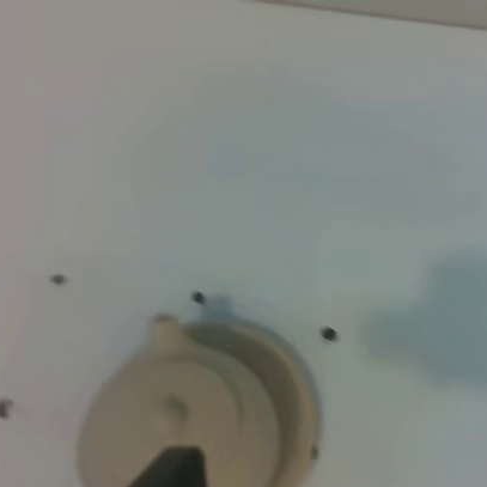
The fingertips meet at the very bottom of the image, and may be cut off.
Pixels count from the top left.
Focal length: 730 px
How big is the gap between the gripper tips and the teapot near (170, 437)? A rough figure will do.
20 cm.

